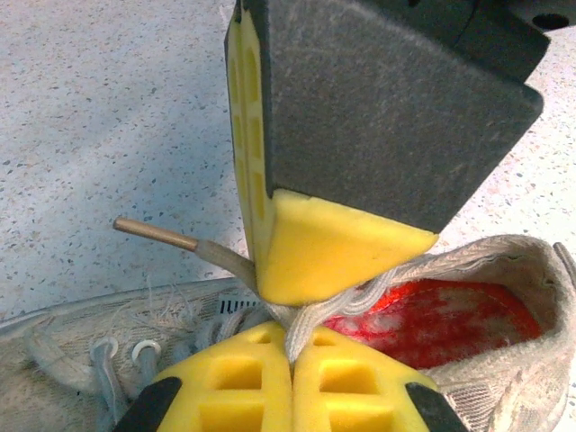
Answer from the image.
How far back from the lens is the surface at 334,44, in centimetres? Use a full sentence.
The camera sees the surface at 334,44 at a depth of 5.1 centimetres.
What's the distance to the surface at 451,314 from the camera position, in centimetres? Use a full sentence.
The depth of the surface at 451,314 is 12.9 centimetres.
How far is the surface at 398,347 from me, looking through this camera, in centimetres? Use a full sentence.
Relative to the camera, the surface at 398,347 sits at a depth of 12.6 centimetres.
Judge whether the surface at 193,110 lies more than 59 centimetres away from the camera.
no
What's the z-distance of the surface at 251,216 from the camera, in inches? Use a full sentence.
Along the camera's viewing axis, the surface at 251,216 is 3.2 inches out.
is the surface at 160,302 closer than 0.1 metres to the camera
no
